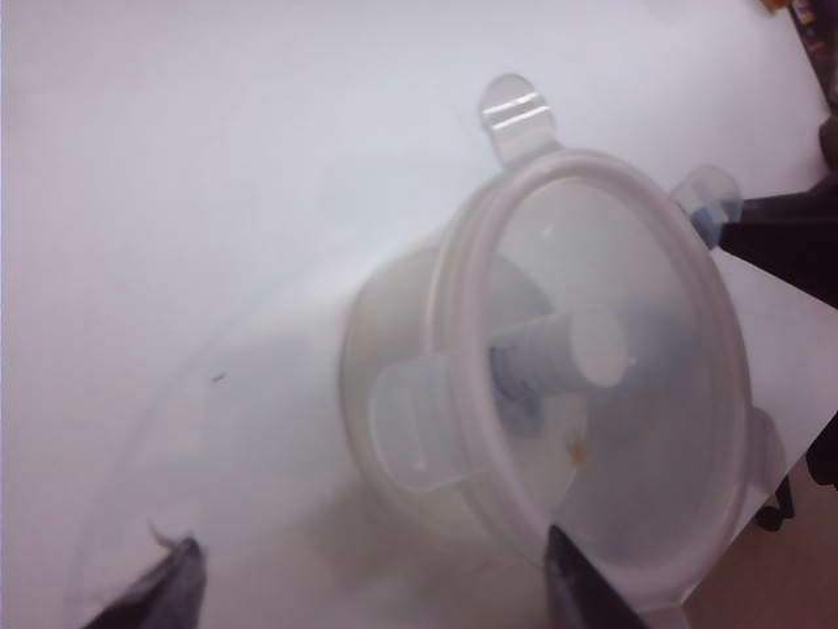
Tell me the sideways offset of the lid relative to the end effector. In cm, please.
Answer: Right by 6.6 cm.
In gripper-forward terms, how far away is the lid from the tips (cm)?
Answer: 12.6 cm.
